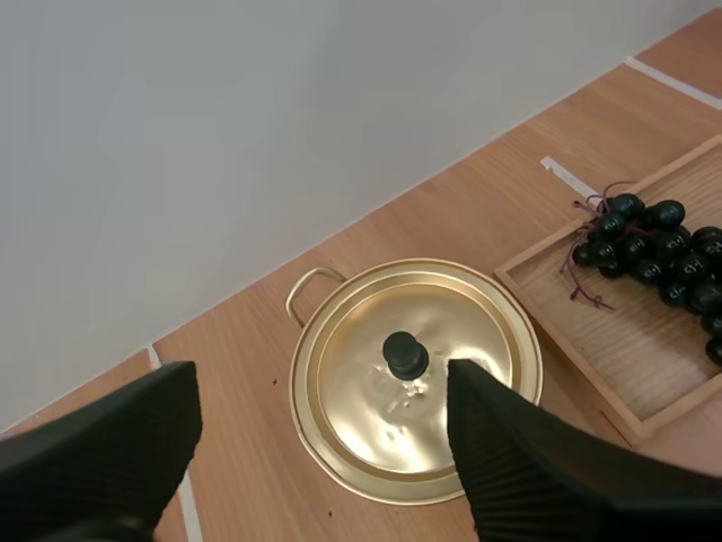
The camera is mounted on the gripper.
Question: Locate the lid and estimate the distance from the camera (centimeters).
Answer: <451, 340>, 29.6cm

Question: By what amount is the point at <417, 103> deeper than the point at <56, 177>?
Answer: 10.4cm behind.

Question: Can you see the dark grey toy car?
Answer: no

